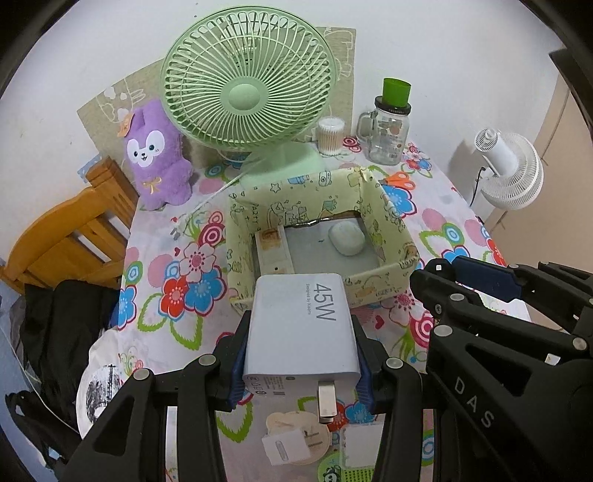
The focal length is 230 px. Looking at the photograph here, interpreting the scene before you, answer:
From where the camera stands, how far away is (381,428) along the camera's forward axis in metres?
0.186

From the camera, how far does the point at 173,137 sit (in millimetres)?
330

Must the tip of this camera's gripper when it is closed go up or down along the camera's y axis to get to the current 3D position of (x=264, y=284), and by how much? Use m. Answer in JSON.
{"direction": "up", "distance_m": 0.022}

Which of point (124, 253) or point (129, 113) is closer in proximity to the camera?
point (129, 113)

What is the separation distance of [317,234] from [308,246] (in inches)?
0.99

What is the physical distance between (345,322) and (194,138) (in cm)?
31.0

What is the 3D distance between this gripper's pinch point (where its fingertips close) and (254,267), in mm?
187

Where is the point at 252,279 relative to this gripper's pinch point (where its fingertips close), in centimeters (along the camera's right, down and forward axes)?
(-5.7, -1.0, 15.0)

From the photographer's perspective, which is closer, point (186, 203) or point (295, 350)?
point (295, 350)

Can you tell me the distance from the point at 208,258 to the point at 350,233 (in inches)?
8.78

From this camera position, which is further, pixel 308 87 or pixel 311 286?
pixel 308 87

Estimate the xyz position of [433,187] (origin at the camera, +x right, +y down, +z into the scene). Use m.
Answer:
(0.283, -0.150, 0.400)

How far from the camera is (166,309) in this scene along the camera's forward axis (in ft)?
1.007

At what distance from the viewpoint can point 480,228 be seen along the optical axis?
0.342 m

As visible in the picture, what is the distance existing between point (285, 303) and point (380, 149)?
42.6cm

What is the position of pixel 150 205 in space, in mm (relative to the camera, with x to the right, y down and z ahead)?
(-316, -114, 401)

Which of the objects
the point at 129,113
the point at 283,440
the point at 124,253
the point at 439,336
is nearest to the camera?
the point at 439,336

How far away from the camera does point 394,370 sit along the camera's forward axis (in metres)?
0.068

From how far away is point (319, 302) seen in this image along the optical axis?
101 mm

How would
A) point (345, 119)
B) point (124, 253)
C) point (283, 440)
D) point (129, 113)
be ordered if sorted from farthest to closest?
point (124, 253) → point (345, 119) → point (129, 113) → point (283, 440)

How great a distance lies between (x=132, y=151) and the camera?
12.29 inches

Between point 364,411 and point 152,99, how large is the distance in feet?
2.040

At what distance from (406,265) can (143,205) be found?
53.8 centimetres

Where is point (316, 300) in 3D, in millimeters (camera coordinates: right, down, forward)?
(8, 19, 102)

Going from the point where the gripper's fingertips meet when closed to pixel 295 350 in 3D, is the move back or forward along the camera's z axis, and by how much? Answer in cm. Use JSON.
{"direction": "back", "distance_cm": 4.8}

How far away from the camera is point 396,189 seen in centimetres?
39.9

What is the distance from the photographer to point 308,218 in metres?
0.336
